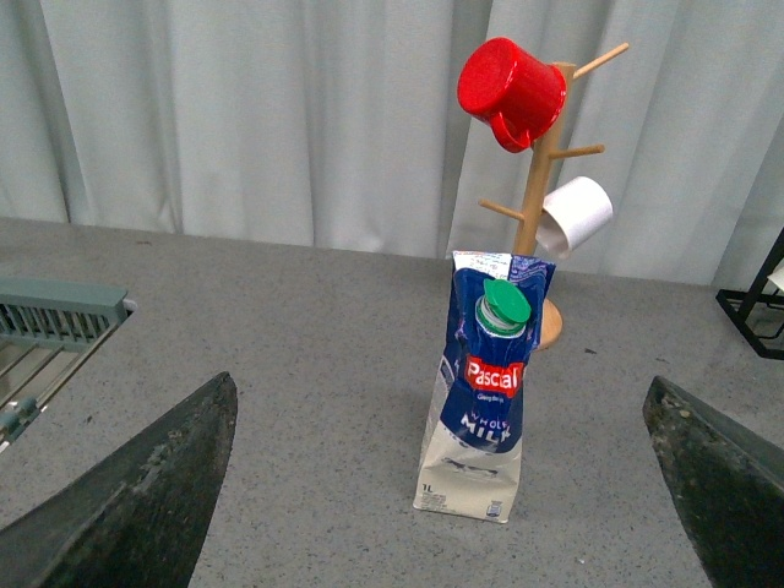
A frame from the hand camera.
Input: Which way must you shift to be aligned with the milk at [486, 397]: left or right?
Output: right
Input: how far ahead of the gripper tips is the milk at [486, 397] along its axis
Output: 13.9 cm
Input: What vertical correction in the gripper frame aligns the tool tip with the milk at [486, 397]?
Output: down: 12.3 cm
